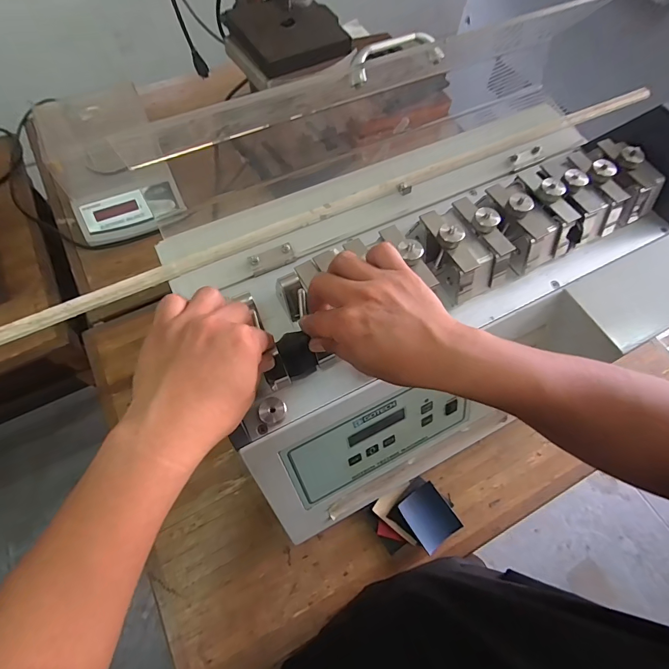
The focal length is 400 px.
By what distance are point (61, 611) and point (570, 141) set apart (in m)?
0.670

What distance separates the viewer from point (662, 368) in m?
0.665

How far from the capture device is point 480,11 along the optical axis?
122.5 cm

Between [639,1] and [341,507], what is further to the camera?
[639,1]

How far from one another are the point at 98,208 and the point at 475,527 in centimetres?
83.0

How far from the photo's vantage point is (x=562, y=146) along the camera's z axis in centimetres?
51.6

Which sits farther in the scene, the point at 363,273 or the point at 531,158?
the point at 531,158

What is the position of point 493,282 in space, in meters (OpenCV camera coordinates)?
(0.174, -0.057, 0.434)

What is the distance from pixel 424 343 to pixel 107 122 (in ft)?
2.460

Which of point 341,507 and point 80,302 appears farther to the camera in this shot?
point 341,507

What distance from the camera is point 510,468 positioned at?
588 mm

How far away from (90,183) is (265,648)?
773mm

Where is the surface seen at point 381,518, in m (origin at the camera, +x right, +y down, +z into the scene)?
(0.064, 0.253, 0.548)

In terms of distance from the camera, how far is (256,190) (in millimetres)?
802

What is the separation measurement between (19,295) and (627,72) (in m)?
1.389

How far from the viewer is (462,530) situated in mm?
556

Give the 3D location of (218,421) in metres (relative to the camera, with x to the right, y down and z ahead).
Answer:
(-0.072, 0.054, 0.245)

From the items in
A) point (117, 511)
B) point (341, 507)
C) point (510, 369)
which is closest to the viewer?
point (117, 511)

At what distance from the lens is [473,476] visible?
59.7 centimetres

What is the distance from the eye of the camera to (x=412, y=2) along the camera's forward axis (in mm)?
1762

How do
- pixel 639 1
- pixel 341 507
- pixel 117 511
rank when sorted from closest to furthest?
pixel 117 511
pixel 341 507
pixel 639 1

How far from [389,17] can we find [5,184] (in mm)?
1842

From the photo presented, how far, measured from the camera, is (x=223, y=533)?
53.3 cm
